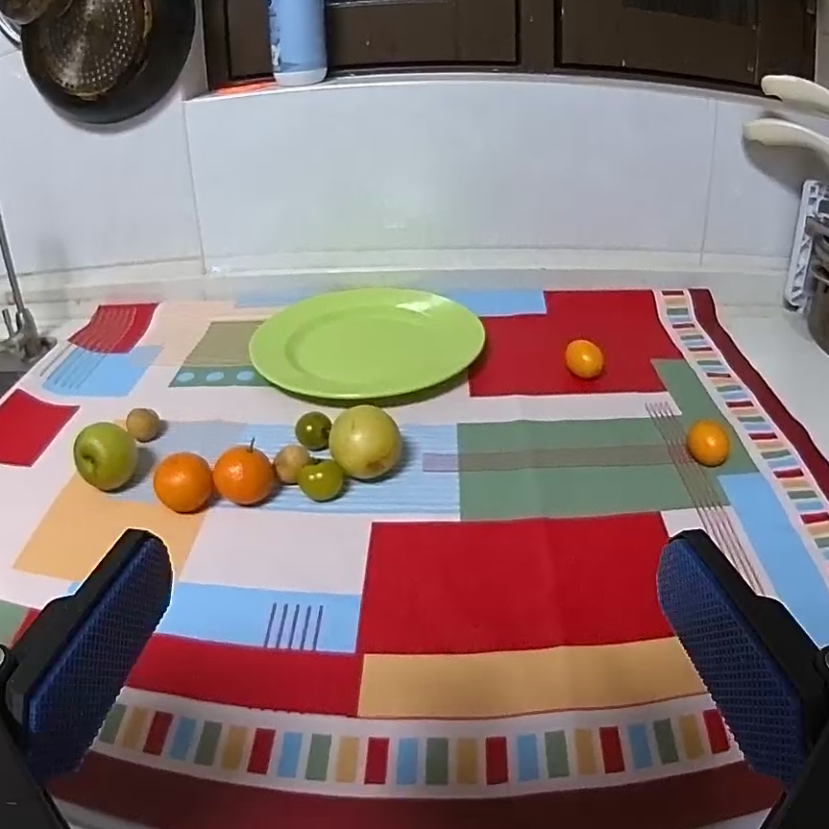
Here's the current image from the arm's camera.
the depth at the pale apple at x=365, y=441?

Roughly 38.0 cm from the viewpoint.

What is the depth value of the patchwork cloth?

Close to 31.1 cm.

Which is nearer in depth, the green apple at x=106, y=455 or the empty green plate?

The green apple, I think.

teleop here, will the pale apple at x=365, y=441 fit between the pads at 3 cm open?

no

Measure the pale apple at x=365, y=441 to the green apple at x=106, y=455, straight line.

18.4 cm

